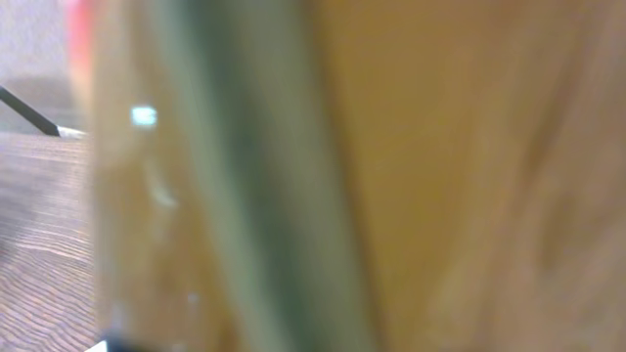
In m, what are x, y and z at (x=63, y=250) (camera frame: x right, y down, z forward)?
(-0.292, 0.090, 0.372)

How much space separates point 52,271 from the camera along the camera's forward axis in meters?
0.356

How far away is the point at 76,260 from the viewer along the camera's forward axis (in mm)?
354

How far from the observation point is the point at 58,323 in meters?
0.311

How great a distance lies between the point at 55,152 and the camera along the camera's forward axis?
52.1 cm

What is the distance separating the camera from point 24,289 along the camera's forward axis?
0.353m

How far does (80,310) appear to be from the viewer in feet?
1.023

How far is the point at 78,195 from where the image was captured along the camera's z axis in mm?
427

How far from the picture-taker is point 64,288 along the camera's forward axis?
0.336 m

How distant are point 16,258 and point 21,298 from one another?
0.236ft

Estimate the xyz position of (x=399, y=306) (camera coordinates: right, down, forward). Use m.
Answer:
(0.062, 0.091, 0.218)

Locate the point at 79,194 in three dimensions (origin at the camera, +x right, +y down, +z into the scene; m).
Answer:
(-0.313, 0.026, 0.428)

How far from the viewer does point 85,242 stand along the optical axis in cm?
36.8
